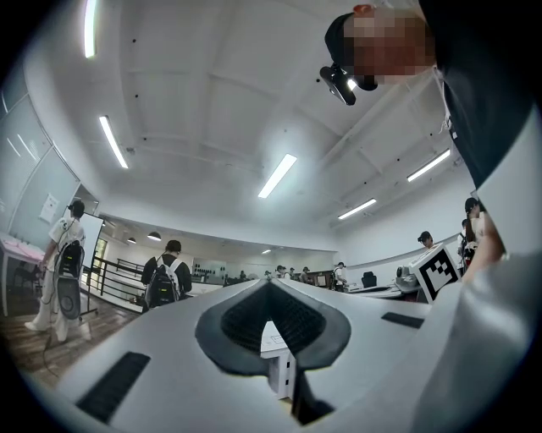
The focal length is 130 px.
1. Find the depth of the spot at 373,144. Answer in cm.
Close to 209.0 cm.
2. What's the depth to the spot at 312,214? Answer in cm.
That's 474.3 cm.
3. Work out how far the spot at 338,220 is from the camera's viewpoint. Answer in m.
It's 5.009 m away.
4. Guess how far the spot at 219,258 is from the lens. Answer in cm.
The camera is 515.6 cm from the spot at 219,258.
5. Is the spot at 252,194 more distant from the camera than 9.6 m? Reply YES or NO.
NO
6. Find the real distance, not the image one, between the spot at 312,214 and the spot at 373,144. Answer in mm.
The distance is about 3103 mm.
